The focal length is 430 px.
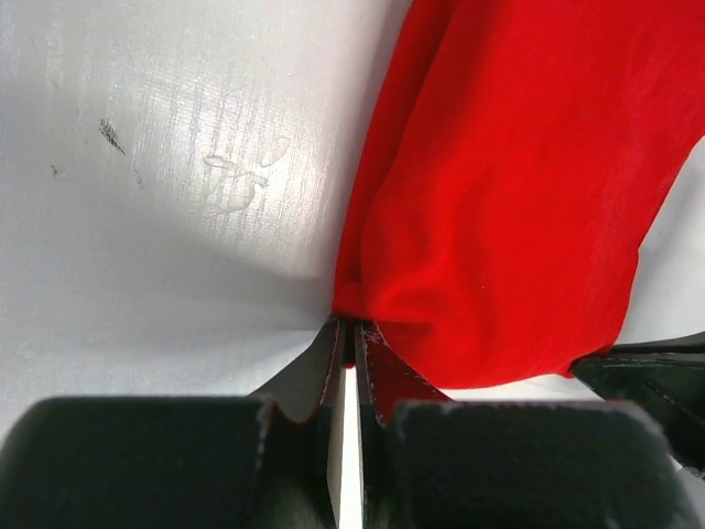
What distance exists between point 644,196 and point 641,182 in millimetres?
17

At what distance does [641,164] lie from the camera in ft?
0.725

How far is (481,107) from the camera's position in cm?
13.7

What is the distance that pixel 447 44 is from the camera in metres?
0.130

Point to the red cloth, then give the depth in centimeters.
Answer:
(507,198), 16.5 centimeters

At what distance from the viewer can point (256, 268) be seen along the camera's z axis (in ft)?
0.420

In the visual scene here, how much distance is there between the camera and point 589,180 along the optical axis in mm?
194

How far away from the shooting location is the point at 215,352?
0.131m

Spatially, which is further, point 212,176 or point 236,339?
point 236,339

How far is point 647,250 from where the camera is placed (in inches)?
11.23

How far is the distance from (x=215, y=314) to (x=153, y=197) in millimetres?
38

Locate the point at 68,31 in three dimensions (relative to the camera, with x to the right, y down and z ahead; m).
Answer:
(-0.057, -0.049, 0.086)

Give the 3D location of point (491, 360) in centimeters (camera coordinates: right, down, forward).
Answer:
(6.2, 3.8, 19.2)

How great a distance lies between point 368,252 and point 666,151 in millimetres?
203

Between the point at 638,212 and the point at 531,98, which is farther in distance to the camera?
the point at 638,212

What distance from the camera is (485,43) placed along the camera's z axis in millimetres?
129

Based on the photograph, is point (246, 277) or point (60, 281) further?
point (246, 277)

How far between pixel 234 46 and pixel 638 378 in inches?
10.36
